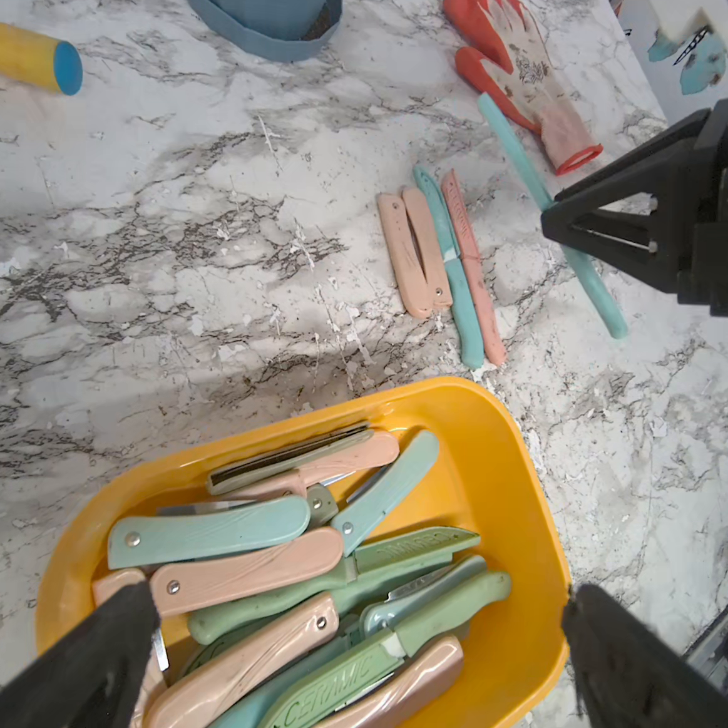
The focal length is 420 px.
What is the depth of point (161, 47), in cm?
30.6
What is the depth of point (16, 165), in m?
0.247
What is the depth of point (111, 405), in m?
0.235
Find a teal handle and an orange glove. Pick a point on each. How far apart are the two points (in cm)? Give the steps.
Teal handle: pixel (461, 292), depth ≈ 34.4 cm
Orange glove: pixel (506, 68), depth ≈ 44.3 cm
Offset in the image plane ≈ 24.7 cm
Depth offset = 44.3 - 34.4 = 9.9 cm
Total distance = √(offset in the image plane² + depth offset²) = √(24.7² + 9.9²) = 26.6 cm
